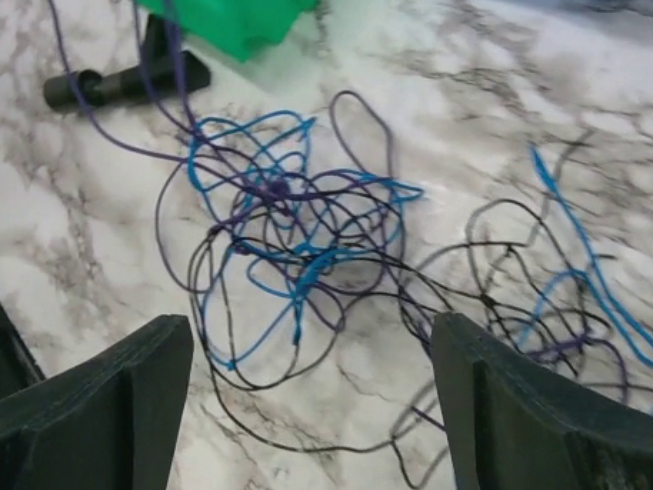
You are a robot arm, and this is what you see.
Q: I want to know how far point (289,97) is from point (47,155).
Options: 44 millimetres | 208 millimetres | 124 millimetres | 74 millimetres
A: 208 millimetres
Q: What's the straight distance from point (19,115) over to point (133,450)?
Options: 433 millimetres | 45 millimetres | 96 millimetres | 204 millimetres
A: 433 millimetres
Q: How much further away from here is point (22,259) than point (340,453)?
Options: 661 millimetres | 139 millimetres | 303 millimetres
A: 139 millimetres
Q: Depth of point (19,115) from the viewer?
Options: 652 millimetres | 452 millimetres
A: 452 millimetres
Q: Please report the distance between the lens and point (47,155).
Options: 423 millimetres | 236 millimetres
A: 423 millimetres
Q: So how much further back is point (289,97) than point (133,450), then?
Options: 233 millimetres | 112 millimetres
A: 233 millimetres
